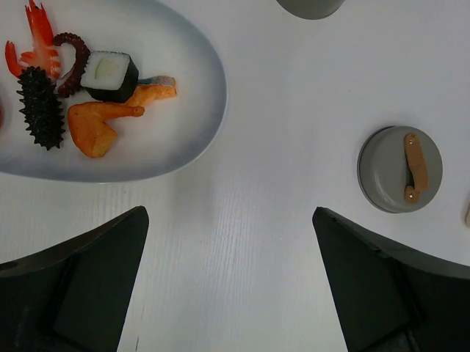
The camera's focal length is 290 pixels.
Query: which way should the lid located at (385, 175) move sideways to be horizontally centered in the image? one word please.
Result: Left
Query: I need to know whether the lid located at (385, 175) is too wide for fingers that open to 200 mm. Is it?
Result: No
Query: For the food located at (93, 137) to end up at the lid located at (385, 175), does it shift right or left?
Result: Right
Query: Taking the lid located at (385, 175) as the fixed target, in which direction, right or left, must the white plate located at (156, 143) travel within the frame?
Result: Right
